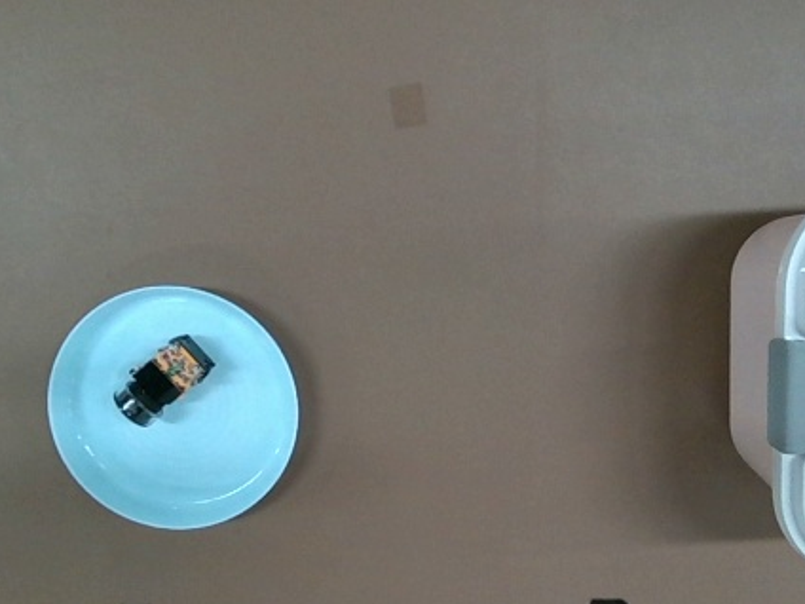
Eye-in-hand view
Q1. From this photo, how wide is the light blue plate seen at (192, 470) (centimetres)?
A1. Measured across, the light blue plate seen at (192, 470) comes to 18.6 cm.

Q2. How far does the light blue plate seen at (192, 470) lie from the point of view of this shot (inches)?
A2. The camera sees the light blue plate seen at (192, 470) at a depth of 22.2 in.

